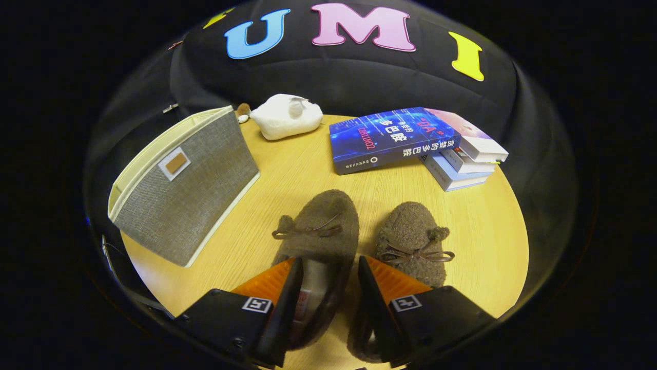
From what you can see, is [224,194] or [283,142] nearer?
[224,194]

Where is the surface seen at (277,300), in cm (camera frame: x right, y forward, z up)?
(-3.1, 7.2, -7.1)

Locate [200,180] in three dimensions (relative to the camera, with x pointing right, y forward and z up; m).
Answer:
(-0.200, 0.198, 0.019)

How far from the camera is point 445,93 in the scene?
1.364 feet

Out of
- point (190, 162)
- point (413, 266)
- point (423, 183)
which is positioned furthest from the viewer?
point (423, 183)

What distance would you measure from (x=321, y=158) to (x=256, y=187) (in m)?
0.156

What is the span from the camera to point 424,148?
0.906 feet

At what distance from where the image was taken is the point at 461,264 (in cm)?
17.4

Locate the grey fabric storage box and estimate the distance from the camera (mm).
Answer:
[187,187], 177 mm

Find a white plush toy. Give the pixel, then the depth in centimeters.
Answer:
[285,117], 36.0 centimeters

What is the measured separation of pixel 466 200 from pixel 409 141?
0.593 feet

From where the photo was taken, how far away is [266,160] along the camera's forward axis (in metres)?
0.374

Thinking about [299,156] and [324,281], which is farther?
[299,156]

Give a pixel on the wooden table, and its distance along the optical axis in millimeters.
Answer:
[287, 169], 343 millimeters

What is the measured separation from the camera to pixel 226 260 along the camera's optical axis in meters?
0.201

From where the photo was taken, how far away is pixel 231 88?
544 mm

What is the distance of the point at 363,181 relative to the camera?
309 mm

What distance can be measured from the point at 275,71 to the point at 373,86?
384mm

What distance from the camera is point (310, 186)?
1.000 feet

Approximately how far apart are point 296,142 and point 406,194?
31.0 cm
